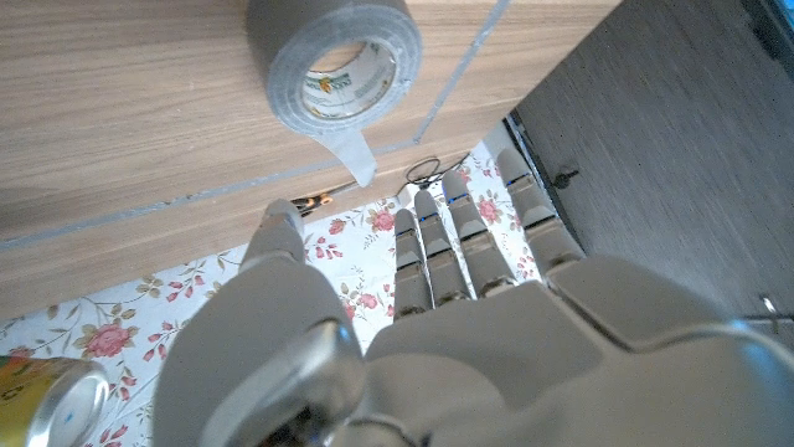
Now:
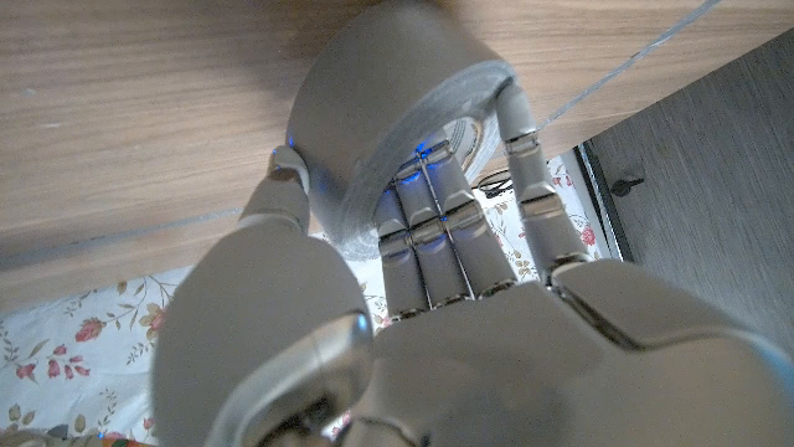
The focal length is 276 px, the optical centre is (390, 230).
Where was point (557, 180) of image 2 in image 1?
[490, 173]
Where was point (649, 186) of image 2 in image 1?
[583, 176]
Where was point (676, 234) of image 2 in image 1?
[611, 216]
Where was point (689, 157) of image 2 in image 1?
[610, 147]
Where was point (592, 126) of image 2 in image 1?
[485, 113]
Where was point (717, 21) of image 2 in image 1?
[526, 14]
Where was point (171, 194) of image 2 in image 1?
[79, 183]
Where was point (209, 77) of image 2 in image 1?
[77, 58]
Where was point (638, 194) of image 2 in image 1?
[575, 184]
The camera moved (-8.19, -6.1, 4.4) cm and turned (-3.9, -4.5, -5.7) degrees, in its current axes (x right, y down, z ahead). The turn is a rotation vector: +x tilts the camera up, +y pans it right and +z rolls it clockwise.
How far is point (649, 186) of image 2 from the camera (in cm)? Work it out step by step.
In image 1: (583, 176)
Lens distortion: small
Without the rotation = (583, 176) rotated by (3.9, 4.5, 5.7) degrees = (626, 174)
Shift in x = 626 − 649 = -23 px
Pixels from centre = 626 − 390 = 236 px
Depth = (focal length × move right − pixels from centre × move ahead) / shift = (276 × (-8.19) − 236 × 4.4) / (-23) = (-2260.44 − 1038.4) / (-23) = -3298.84 / (-23) = 143.4 cm
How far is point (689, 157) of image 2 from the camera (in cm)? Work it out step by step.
In image 1: (610, 147)
Lens distortion: small
Without the rotation = (610, 147) rotated by (3.9, 4.5, 5.7) degrees = (662, 145)
Shift in x = 662 − 689 = -27 px
Pixels from centre = 662 − 390 = 272 px
Depth = (focal length × move right − pixels from centre × move ahead) / shift = (276 × (-8.19) − 272 × 4.4) / (-27) = (-2260.44 − 1196.8) / (-27) = -3457.24 / (-27) = 128.0 cm
